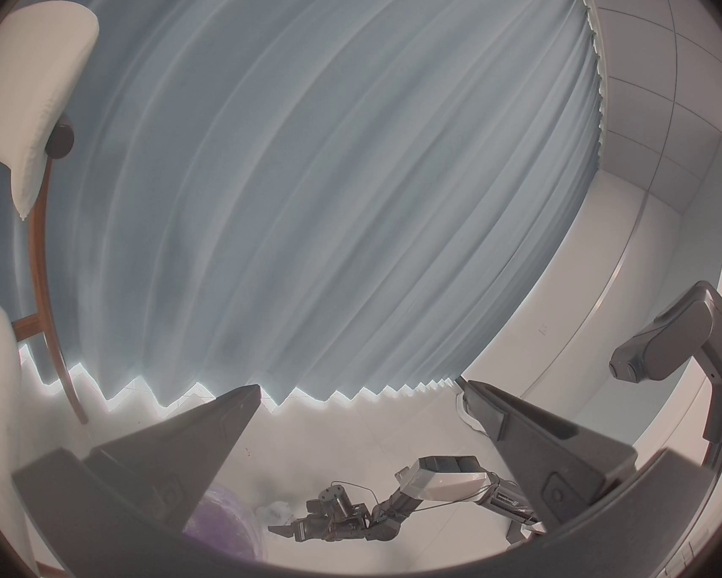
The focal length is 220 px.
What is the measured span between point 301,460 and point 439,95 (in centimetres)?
113.7

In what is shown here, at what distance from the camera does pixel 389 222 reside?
58.7 centimetres

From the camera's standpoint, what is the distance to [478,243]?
814 mm

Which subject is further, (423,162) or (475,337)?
(475,337)

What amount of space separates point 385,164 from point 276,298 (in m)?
0.386

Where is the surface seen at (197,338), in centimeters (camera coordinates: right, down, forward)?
(-40.7, 12.6, 46.6)

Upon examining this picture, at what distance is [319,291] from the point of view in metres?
0.657

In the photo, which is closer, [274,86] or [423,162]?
[274,86]

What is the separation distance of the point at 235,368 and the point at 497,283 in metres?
1.321

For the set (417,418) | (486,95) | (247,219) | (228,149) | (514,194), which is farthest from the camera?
(417,418)

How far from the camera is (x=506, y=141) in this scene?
0.553 metres

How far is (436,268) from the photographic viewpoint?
0.762 meters

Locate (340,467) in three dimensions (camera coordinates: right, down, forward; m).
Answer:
(-0.075, 0.695, 0.721)

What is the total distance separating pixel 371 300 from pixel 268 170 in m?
0.538

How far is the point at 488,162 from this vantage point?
22.66 inches

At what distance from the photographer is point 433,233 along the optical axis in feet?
2.166

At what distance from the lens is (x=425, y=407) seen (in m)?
1.413

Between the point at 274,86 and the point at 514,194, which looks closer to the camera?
the point at 274,86

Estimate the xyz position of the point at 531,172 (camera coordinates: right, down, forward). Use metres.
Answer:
(0.732, -0.489, 0.722)

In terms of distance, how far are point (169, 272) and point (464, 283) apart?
1.055 metres

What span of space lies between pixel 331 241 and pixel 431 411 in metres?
1.471

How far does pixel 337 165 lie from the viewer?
42.1 centimetres

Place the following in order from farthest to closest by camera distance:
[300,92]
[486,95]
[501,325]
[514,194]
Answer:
[501,325] > [514,194] > [486,95] > [300,92]
